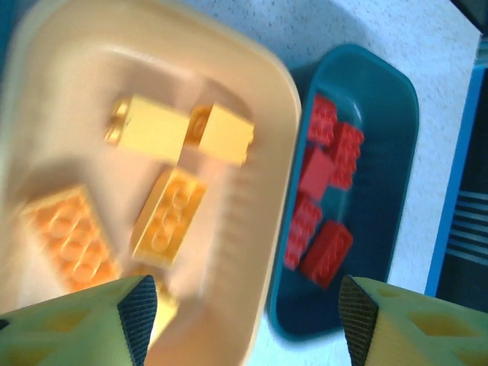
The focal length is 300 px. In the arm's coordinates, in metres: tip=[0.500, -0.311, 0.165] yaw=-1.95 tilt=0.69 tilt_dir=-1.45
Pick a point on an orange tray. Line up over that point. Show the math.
Orange tray: pixel (282, 152)
Going straight down, the gripper lands at: (128, 203)
Offset right in the image ~ 0.095 m
Offset up in the image ~ 0.037 m
Image right, in the arm's axes = (cos(yaw), sin(yaw)) = (cos(-1.95), sin(-1.95)) = (-0.370, -0.929)
Image up, in the arm's axes = (-sin(yaw), cos(yaw)) = (0.929, -0.370)
Move = offset right * image right + offset up * image up = 0.095 * (-0.370, -0.929) + 0.037 * (0.929, -0.370) = (-0.001, -0.102) m
Goal = tip + move = (0.500, -0.311) + (-0.001, -0.102) = (0.499, -0.413) m
Distance to move = sqrt((-0.001)**2 + (-0.102)**2) = 0.102 m
Lined up before moving (within 0.02 m)? 0.102 >= 0.02, so no
